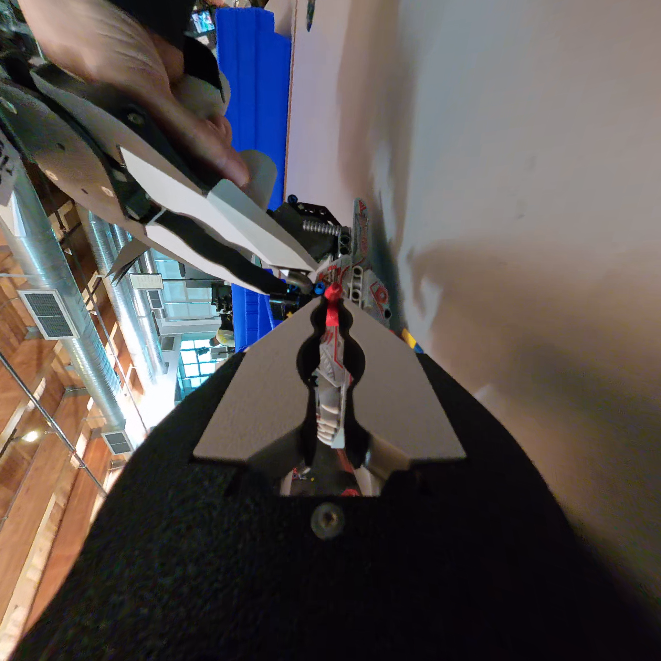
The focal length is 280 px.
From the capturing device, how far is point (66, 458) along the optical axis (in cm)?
387.5

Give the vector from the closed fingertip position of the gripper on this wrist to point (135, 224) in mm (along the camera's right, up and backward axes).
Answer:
(-119, 50, -16)

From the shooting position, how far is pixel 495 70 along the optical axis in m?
0.113

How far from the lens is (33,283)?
3.016 metres

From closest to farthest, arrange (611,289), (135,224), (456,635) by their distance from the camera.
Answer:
1. (456,635)
2. (611,289)
3. (135,224)

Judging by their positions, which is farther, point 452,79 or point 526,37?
point 452,79

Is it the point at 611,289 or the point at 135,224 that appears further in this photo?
the point at 135,224

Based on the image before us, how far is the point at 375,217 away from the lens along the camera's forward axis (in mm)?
211

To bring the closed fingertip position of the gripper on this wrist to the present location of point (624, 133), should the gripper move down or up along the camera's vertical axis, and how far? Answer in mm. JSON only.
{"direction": "up", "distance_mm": 41}

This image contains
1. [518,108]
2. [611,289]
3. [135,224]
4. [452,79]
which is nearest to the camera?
[611,289]

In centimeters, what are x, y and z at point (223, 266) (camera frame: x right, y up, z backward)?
(-6.8, 4.1, -17.7)

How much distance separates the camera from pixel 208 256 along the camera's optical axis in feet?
0.575

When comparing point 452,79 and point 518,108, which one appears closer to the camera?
point 518,108

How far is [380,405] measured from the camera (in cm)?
7.7

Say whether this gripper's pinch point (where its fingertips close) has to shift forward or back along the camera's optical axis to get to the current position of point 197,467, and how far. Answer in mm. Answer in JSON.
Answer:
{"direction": "back", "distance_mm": 90}

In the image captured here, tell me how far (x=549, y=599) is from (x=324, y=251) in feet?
0.567

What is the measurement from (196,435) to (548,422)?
4.68 inches

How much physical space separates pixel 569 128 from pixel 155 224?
19.5cm

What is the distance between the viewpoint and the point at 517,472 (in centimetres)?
6.2

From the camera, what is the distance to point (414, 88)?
159mm

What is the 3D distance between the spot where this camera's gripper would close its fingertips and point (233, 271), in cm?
7.2

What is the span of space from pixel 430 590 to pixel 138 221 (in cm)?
20.8

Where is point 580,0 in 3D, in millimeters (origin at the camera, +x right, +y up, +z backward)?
(77, 102, -86)

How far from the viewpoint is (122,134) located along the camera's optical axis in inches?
4.41

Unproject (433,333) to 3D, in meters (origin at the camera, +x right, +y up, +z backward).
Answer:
(0.058, -0.001, -0.157)

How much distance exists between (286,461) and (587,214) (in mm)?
117
